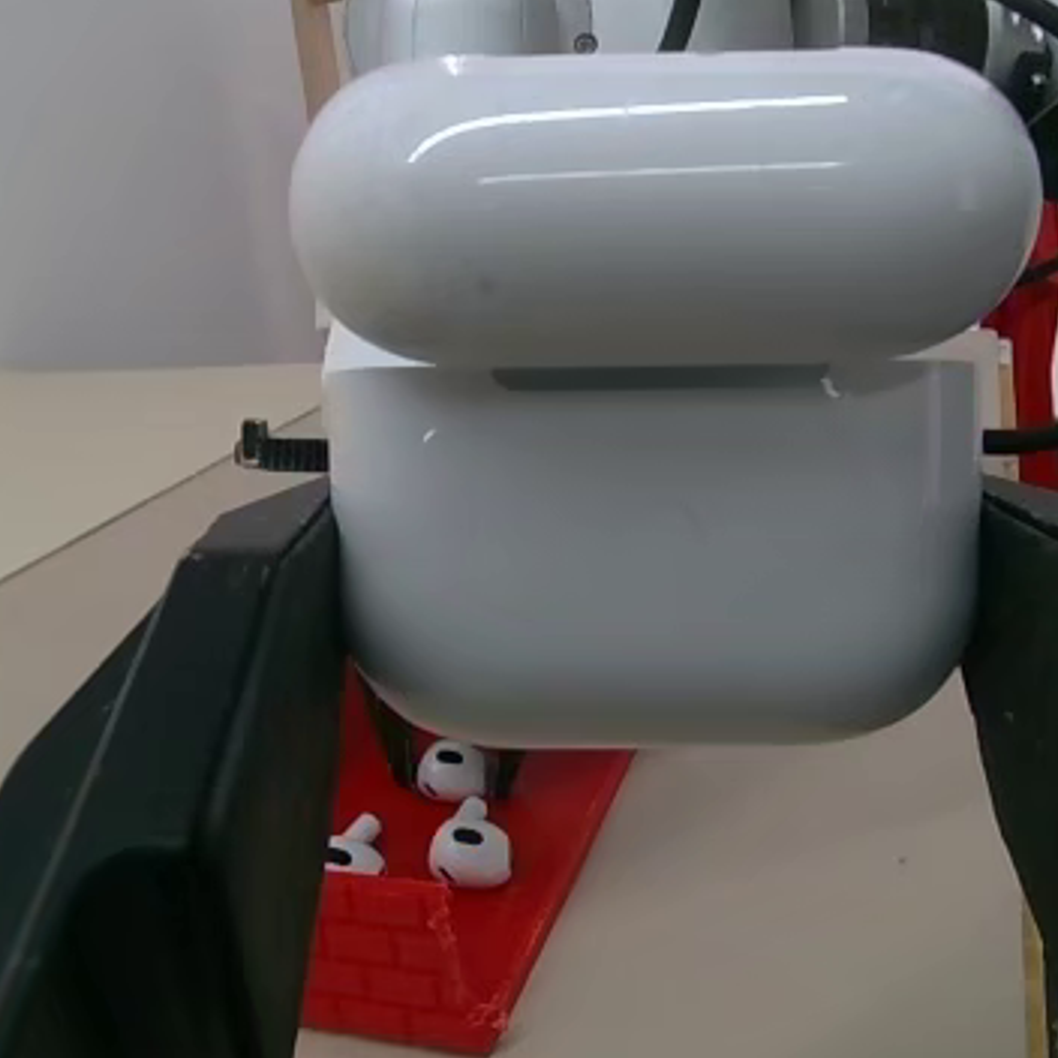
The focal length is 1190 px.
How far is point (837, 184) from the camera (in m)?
0.073
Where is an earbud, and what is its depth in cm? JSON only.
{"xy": [467, 849], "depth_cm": 24.3}
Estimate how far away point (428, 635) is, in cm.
8.8
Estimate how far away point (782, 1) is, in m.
0.286
